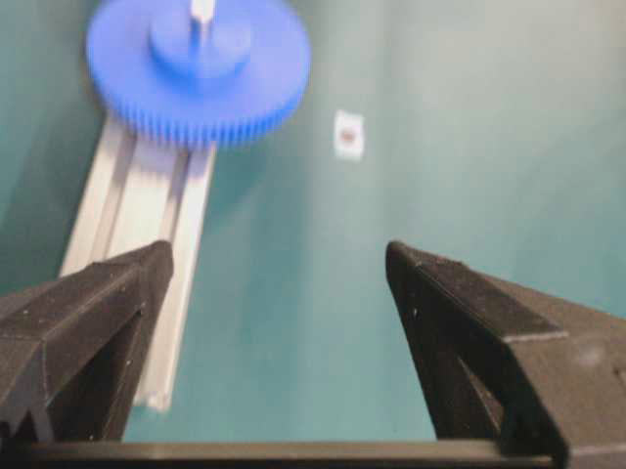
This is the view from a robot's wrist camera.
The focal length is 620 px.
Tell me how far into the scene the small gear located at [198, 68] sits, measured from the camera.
33.8 centimeters
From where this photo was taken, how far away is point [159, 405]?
29.9 centimeters
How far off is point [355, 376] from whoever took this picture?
32.9 centimeters
